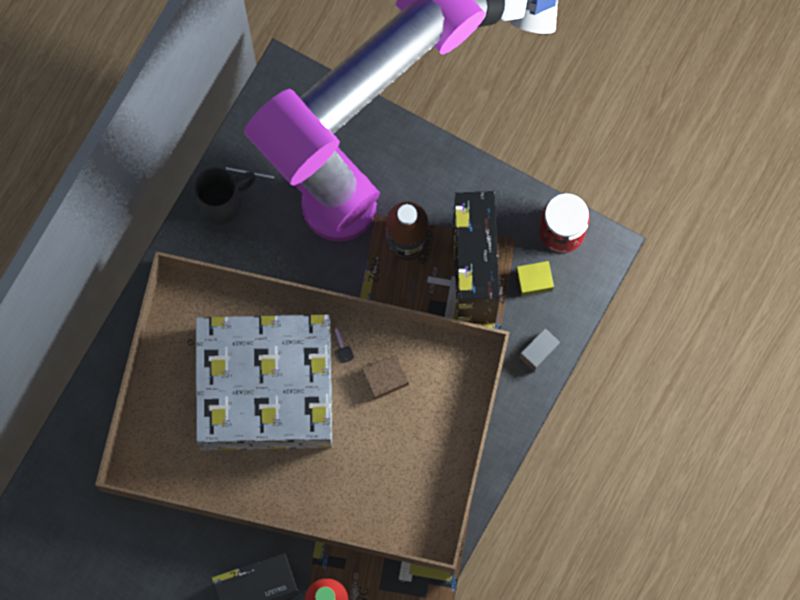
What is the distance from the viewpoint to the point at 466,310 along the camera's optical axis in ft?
13.902

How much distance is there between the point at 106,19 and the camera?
5.240m

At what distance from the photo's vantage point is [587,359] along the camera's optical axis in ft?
16.706

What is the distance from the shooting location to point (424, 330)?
171.15 inches

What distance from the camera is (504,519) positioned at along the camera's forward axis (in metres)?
5.028

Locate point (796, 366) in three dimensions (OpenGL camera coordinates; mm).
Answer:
(777, -130, -5088)

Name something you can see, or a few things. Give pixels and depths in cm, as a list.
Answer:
- jar (564, 223): 426.0 cm
- box (476, 257): 416.2 cm

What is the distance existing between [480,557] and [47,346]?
1.097 meters

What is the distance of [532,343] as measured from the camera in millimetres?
4304

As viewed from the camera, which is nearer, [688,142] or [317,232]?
[317,232]

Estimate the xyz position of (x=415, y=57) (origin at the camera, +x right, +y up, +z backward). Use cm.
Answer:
(2.4, 36.8, -394.5)

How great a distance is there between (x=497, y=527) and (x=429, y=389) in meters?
0.769

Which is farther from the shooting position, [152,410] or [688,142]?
[688,142]

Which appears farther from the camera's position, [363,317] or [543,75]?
[543,75]

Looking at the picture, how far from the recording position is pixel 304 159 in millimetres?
3740

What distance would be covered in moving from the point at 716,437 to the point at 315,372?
1.123 meters

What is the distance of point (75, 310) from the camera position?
438.0cm

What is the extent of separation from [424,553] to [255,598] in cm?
29.3
